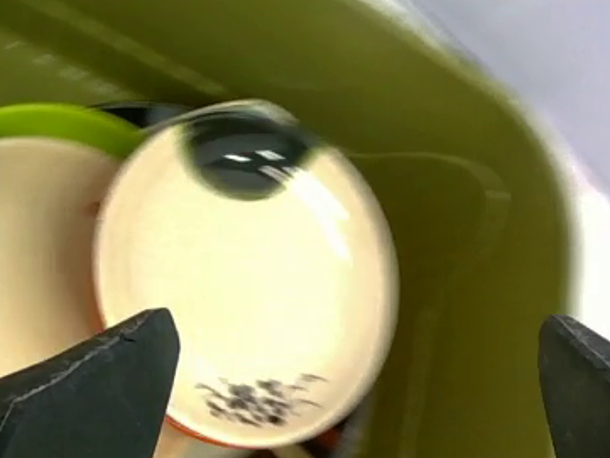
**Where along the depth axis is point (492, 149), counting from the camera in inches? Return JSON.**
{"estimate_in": 14}

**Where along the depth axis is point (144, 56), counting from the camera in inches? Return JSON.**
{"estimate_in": 14}

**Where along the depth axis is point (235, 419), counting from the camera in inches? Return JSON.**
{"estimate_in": 11}

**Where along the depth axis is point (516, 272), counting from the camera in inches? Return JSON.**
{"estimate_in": 14}

